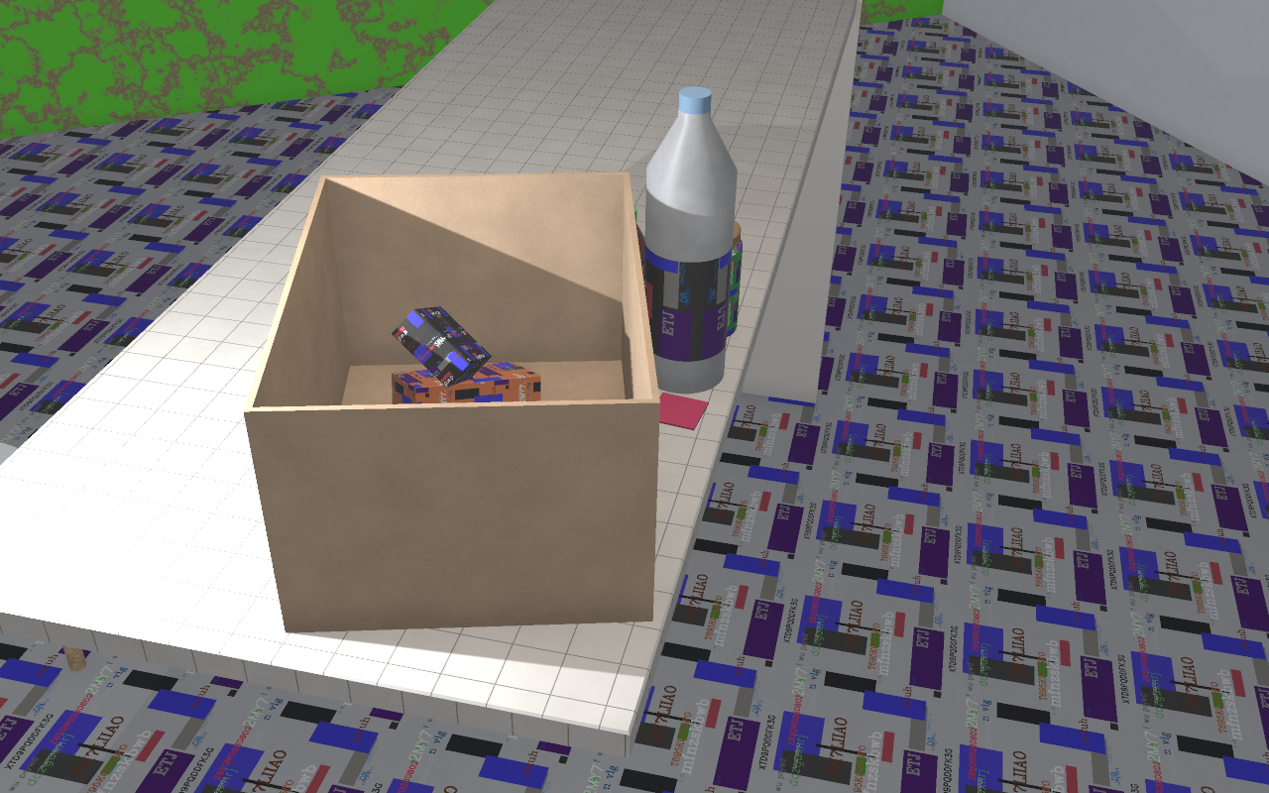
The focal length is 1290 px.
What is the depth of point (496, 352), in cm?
137.5
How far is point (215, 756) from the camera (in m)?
2.115
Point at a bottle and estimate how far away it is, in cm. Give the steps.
Pixel: (689, 248)
Endpoints: (684, 393), (694, 87)
Size in the image = sqrt((694 - 684)^2 + (393 - 87)^2) = 306 px
Actual size ≈ 31.6 cm
Distance = focal length * actual size / size in the image = 1290 * 31.6 / 306 = 133.2 cm
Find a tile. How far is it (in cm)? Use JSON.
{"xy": [681, 410], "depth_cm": 131.5}
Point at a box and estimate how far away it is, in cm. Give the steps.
Pixel: (441, 345)
Endpoints: (409, 313), (472, 375)
Size in the image = sqrt((472 - 409)^2 + (375 - 313)^2) = 88 px
Actual size ≈ 7.6 cm
Distance = focal length * actual size / size in the image = 1290 * 7.6 / 88 = 111.4 cm
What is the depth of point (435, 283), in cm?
132.3
